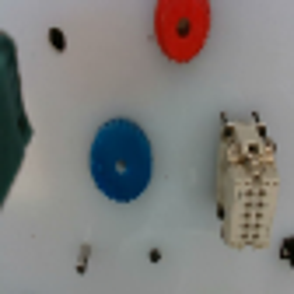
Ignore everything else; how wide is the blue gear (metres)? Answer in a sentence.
The true width of the blue gear is 0.065 metres.
